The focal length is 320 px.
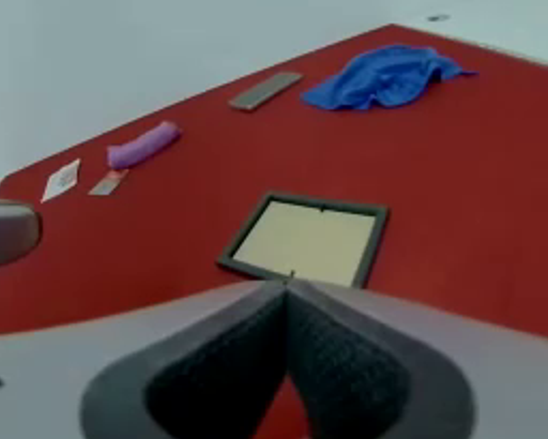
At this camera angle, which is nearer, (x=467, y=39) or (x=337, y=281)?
(x=337, y=281)

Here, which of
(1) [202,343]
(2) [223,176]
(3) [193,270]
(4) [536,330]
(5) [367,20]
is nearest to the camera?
(1) [202,343]

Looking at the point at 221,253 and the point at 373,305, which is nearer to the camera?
the point at 373,305

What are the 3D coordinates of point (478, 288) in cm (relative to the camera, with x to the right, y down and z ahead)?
(16.7, 6.4, 25.0)

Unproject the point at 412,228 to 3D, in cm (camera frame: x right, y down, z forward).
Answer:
(13.7, 1.3, 31.4)

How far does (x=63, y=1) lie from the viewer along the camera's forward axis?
1.814ft

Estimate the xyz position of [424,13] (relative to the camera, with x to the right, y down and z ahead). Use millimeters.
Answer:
(454, -580, 762)

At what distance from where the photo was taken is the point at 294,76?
0.66 meters

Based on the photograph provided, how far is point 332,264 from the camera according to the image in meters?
0.30

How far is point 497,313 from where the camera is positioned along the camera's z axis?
0.23 m

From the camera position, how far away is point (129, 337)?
0.08 meters

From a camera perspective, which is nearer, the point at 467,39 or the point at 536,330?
the point at 536,330

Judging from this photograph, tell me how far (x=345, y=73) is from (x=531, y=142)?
1.203 ft

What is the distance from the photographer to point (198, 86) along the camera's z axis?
0.77m

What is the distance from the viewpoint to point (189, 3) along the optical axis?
2.084ft

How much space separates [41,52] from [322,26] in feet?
2.39

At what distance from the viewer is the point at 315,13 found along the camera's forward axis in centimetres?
72.4

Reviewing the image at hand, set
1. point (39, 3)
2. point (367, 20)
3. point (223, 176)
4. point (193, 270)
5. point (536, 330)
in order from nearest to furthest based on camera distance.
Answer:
point (536, 330) < point (193, 270) < point (223, 176) < point (39, 3) < point (367, 20)

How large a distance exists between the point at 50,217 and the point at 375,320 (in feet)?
2.03

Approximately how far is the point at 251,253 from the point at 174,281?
9.2 cm

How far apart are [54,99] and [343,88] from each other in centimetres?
70.7

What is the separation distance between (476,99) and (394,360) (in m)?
0.49

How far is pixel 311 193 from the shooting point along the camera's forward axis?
39.4cm
